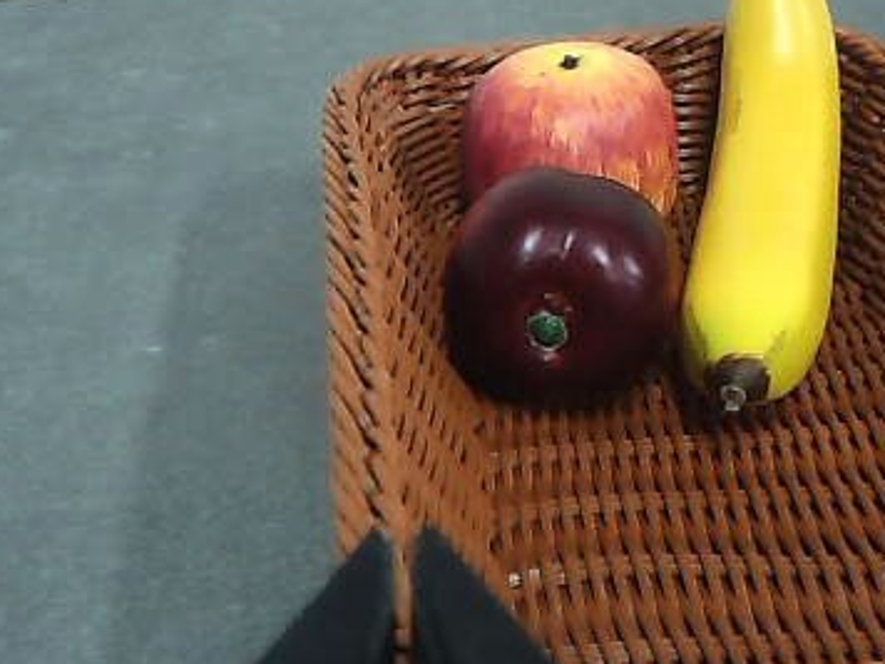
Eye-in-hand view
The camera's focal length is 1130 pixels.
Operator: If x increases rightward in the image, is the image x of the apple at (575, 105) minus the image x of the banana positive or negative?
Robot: negative
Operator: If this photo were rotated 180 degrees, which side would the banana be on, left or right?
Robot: left
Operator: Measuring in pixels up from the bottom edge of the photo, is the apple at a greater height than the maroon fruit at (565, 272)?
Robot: yes
